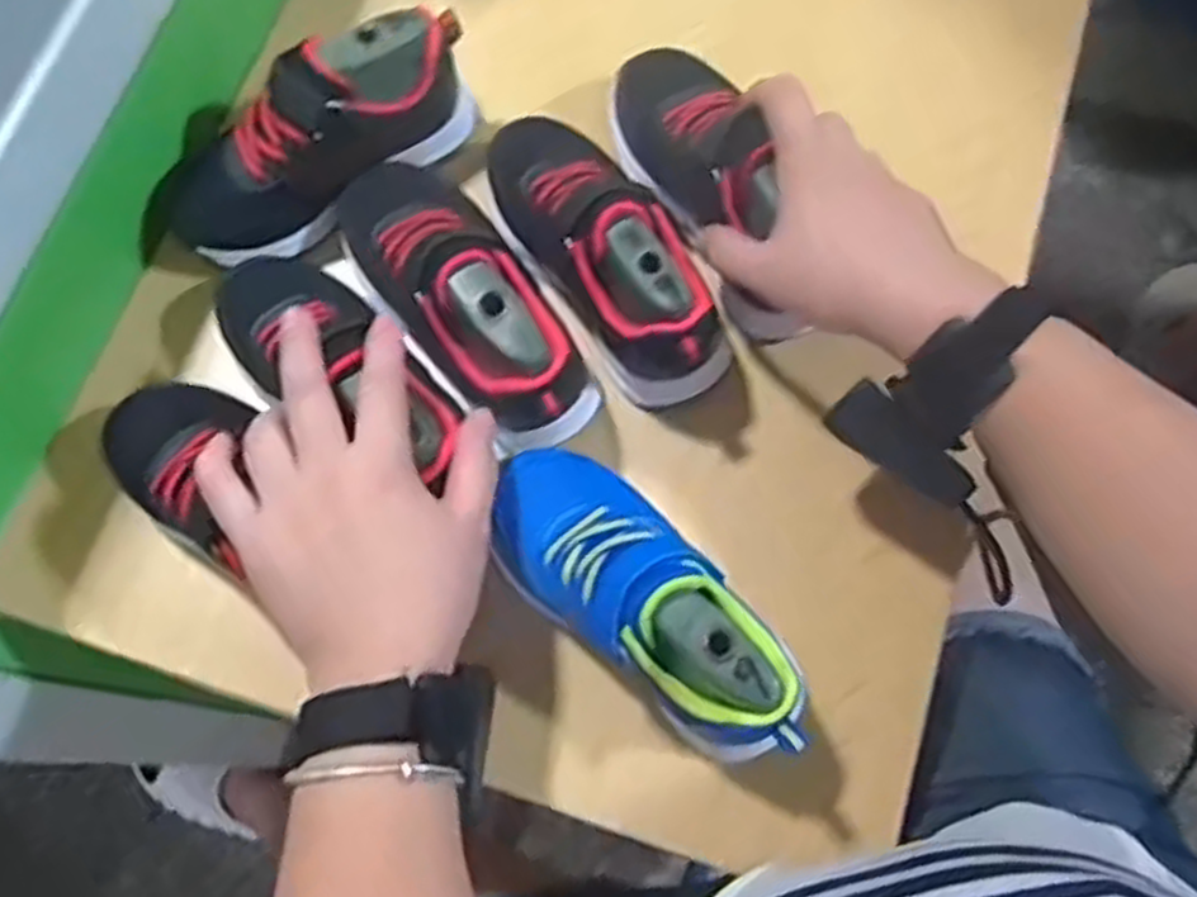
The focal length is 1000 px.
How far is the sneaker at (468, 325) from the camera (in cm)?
51.2
